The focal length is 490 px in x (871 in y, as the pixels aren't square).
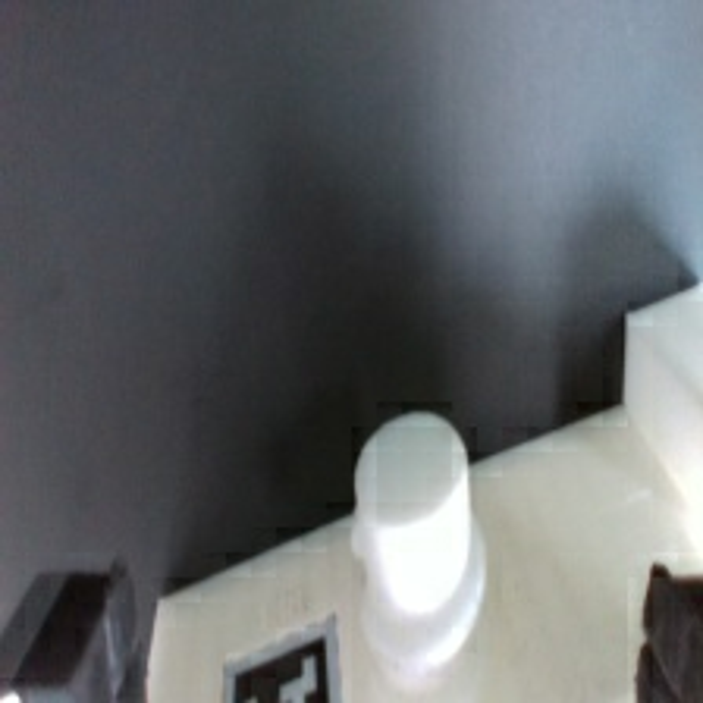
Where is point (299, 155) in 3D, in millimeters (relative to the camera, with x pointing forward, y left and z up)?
(101, 12, 22)

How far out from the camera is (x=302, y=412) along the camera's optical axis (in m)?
0.116

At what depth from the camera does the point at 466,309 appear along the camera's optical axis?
0.115m

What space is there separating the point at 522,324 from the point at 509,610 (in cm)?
3.8

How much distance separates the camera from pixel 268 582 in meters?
0.118

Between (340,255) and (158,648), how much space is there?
66 mm

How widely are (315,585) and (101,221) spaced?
63mm

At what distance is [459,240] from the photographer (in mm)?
111

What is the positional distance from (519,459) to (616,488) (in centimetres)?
2.2

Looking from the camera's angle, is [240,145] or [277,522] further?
[277,522]

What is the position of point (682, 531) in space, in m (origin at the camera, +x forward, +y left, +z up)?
(0.104, -0.068, -0.022)

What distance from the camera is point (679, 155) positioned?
0.372 feet

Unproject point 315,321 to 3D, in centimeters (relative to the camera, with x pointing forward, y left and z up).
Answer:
(11.1, 0.9, 0.3)

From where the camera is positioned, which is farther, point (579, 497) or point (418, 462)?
point (579, 497)

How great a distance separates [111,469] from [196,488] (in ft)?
0.060

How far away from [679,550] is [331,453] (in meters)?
0.075

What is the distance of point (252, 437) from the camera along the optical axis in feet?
0.378

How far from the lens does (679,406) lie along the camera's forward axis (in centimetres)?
10.7

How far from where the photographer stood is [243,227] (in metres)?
0.103

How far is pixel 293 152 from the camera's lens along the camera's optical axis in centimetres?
10.1

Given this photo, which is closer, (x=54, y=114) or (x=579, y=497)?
(x=54, y=114)
